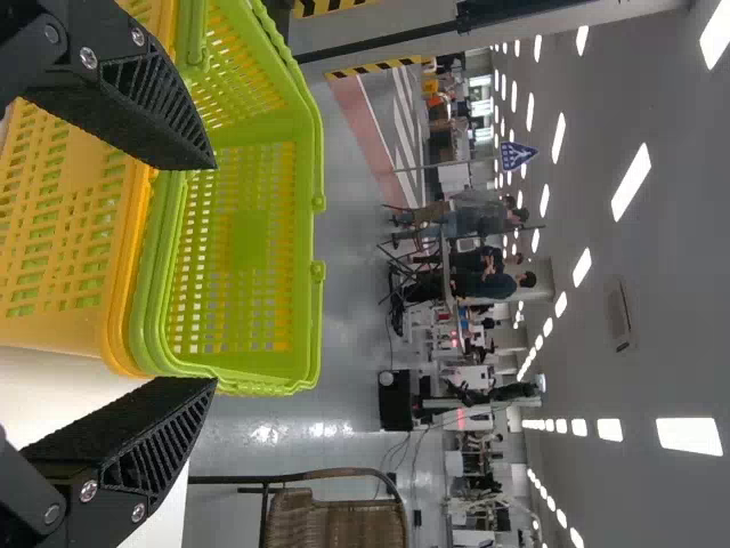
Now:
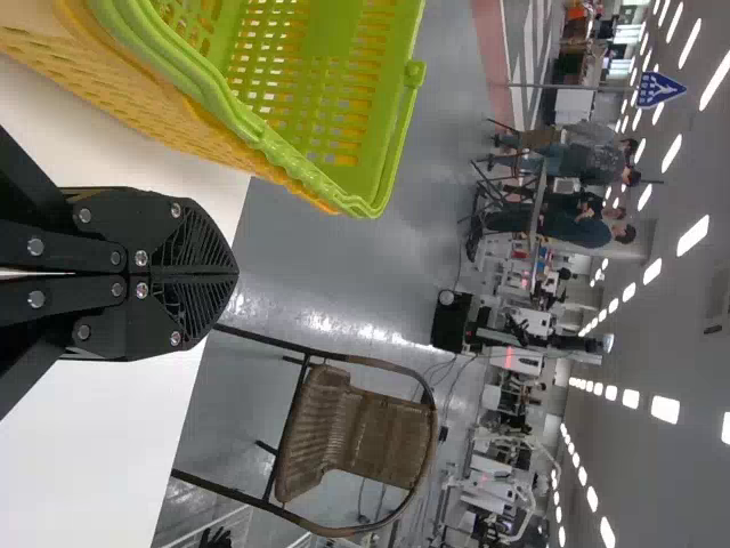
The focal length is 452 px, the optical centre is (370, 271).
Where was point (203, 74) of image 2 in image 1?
[198, 373]
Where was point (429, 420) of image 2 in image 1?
[398, 514]
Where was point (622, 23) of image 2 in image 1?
[474, 100]
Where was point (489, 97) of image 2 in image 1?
[379, 185]
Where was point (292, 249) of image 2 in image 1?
hidden
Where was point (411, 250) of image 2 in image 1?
[341, 343]
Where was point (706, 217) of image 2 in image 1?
[587, 250]
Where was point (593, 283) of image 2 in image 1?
[516, 325]
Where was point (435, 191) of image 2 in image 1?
[351, 281]
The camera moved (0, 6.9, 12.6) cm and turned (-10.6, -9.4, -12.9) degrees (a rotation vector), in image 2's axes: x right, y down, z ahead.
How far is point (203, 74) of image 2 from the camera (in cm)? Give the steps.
Same point in image 1: (198, 373)
Lens distortion: small
Corrected for the turn = (198, 373) rotated by (10.6, 9.4, 12.9) degrees = (272, 255)
Disparity in y = 255 - 74 = 181 px
Pixels from centre = 255 - 271 = -16 px
Depth = (focal length * move down - pixels from centre * move ahead) / disparity = (452 * 6.9 - (-16) * 12.6) / 181 = (3118.8 - (-201.6)) / 181 = 3320.4 / 181 = 18.3 cm
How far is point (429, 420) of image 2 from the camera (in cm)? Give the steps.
Same point in image 1: (398, 514)
Lens distortion: small
Corrected for the turn = (398, 514) rotated by (10.6, 9.4, 12.9) degrees = (425, 426)
Disparity in y = 426 - 420 = 6 px, too small to triangulate
Depth: about 171.3 cm
